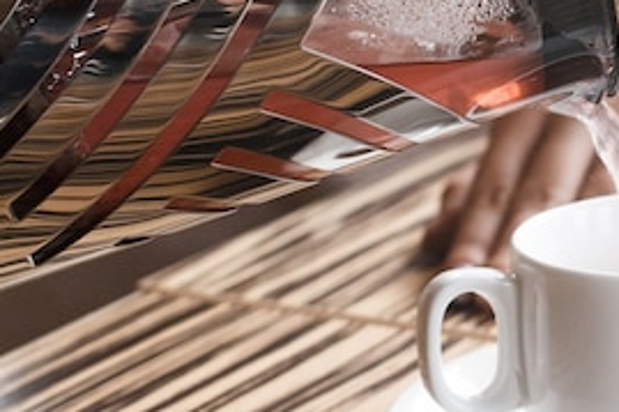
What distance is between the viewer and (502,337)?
0.61 m

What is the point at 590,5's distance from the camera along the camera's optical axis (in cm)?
53

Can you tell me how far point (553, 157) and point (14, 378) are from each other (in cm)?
28

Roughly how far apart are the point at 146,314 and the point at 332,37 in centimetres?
33

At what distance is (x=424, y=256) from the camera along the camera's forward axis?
2.85ft

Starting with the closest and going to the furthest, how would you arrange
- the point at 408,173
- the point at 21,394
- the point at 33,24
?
the point at 33,24, the point at 21,394, the point at 408,173

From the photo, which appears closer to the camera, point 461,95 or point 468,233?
point 461,95

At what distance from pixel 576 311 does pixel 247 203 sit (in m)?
0.11

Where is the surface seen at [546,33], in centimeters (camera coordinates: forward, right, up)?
(54, 7, 5)

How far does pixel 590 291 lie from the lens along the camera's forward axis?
1.87ft

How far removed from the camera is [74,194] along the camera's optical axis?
55cm

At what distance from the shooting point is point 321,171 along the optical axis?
22.3 inches

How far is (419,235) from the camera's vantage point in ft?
2.96

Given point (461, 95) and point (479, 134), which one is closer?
point (461, 95)

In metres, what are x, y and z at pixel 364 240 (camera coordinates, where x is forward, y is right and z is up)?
(0.90, 0.03, -0.02)

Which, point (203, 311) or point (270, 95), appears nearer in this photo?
point (270, 95)

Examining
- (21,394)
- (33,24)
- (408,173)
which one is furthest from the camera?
(408,173)

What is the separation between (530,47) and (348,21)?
0.05m

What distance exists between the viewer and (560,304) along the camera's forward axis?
0.58 m

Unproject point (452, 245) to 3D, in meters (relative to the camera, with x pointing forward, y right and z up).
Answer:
(0.86, 0.07, -0.02)

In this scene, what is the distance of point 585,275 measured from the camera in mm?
570

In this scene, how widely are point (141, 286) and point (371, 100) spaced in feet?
1.17

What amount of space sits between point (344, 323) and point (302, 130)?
26cm
